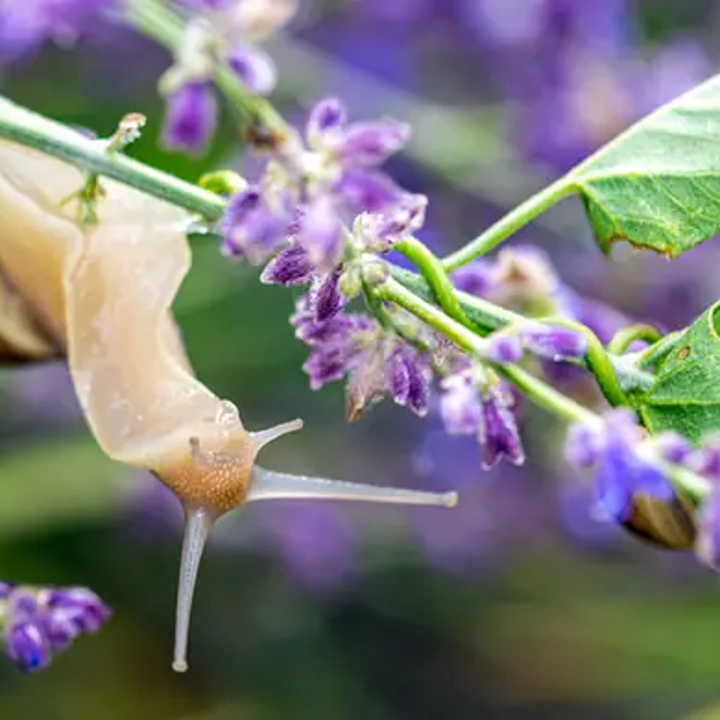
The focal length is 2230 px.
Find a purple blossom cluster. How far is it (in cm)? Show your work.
Pixel: (344, 259)
Opposite edges: (274, 152), (495, 462)
Apparent span = √((495 − 274)² + (462 − 152)²) = 381 px
Real span ≈ 2.3 cm
Distance = focal length × real span / apparent span = 2230 × 2.3 / 381 = 13.5 cm
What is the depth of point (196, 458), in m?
0.158
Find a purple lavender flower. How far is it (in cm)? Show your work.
Pixel: (320, 191)
Opposite edges: (224, 252), (405, 137)
Apparent span = √((405 − 224)² + (252 − 137)²) = 214 px
Real span ≈ 1.2 cm
Distance = focal length × real span / apparent span = 2230 × 1.2 / 214 = 12.5 cm
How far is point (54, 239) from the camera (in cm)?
17.2
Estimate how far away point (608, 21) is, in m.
0.244
